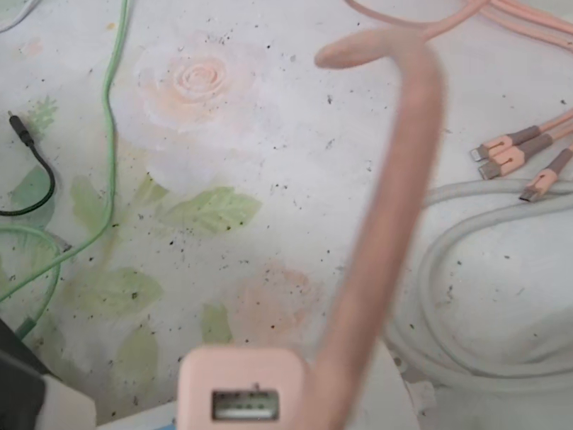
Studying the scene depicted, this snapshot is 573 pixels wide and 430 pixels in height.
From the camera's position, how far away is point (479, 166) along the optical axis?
0.887 ft

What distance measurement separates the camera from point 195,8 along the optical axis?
1.103 feet

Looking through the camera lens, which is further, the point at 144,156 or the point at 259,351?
the point at 144,156

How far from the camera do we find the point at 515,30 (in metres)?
0.304

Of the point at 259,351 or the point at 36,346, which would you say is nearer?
the point at 259,351

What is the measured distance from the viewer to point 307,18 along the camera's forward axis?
0.323 metres

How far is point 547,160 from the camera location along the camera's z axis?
26.9 cm

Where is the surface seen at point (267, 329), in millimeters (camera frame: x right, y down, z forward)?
(-11, 54, 243)

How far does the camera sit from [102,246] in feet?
0.876

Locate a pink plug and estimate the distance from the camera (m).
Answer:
[241, 421], 0.086 m

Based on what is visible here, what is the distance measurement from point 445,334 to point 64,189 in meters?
0.228

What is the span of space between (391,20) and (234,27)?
0.344 ft

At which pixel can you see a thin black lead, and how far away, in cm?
(23, 132), 29.4 cm

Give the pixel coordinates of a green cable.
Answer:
(119, 52)

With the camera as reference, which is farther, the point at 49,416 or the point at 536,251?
the point at 536,251

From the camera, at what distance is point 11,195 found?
28.6cm

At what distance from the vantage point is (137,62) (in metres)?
0.321

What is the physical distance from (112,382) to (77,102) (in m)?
0.177

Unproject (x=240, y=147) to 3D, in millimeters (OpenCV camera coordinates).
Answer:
(-29, -38, 286)

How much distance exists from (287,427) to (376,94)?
0.238 m
